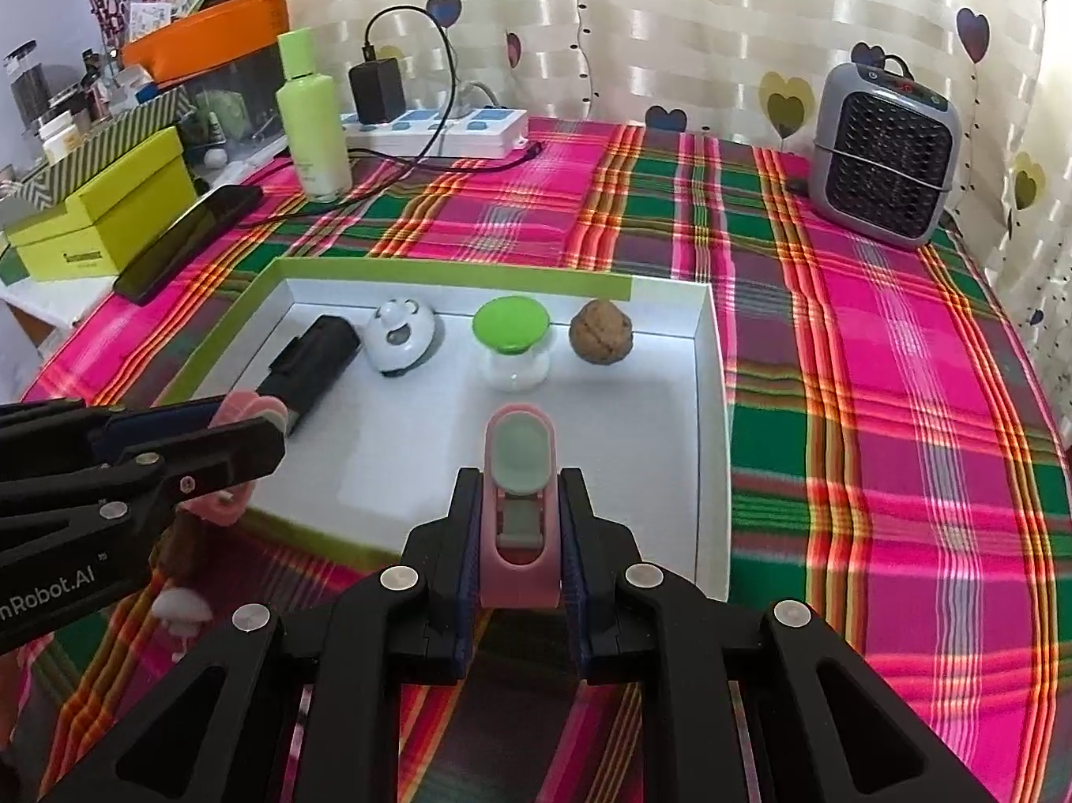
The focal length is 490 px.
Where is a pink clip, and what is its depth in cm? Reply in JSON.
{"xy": [519, 549], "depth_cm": 10.2}
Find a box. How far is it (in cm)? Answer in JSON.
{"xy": [129, 196], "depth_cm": 34.7}
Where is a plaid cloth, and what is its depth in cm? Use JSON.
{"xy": [901, 482], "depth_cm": 16.5}
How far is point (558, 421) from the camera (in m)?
0.208
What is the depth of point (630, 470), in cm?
18.8
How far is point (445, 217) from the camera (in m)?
0.334
